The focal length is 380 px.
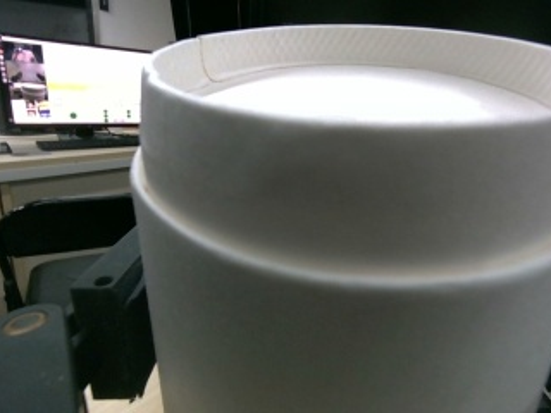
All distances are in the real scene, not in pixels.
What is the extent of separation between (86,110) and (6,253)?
91.4cm

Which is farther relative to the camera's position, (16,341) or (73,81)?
(73,81)

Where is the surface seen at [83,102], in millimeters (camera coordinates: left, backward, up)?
(828, -1648, 450)

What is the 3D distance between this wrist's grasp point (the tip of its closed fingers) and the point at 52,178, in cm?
154.4

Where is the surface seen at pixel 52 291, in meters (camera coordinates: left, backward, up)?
(0.653, -1.122, -0.251)

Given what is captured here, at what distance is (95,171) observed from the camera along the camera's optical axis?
1.511 m

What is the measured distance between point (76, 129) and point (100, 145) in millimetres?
167

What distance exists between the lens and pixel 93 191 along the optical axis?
1.536 meters

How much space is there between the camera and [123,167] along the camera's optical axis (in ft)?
5.210

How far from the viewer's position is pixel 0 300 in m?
1.409

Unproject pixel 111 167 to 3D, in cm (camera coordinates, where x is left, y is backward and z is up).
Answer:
(66.6, -154.7, 15.7)

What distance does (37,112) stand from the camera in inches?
61.47

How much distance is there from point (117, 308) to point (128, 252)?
0.54 inches

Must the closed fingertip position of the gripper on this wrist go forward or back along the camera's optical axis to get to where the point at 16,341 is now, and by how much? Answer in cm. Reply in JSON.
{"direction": "back", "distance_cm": 5.3}

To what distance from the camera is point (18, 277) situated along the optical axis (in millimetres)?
1324

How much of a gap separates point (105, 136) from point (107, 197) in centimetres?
95.4

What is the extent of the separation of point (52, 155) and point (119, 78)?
1.607 ft

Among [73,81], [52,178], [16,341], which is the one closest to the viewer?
[16,341]

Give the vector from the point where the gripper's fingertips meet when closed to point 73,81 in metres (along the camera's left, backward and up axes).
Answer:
(0.857, -1.478, 0.528)

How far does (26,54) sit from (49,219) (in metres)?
0.919

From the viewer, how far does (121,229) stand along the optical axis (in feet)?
3.366

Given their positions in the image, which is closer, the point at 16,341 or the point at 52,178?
the point at 16,341

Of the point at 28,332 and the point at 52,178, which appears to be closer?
the point at 28,332

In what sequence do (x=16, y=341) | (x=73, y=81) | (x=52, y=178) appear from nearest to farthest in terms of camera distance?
(x=16, y=341), (x=52, y=178), (x=73, y=81)

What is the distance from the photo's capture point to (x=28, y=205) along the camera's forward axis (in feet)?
2.856

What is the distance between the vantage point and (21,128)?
1.563 m
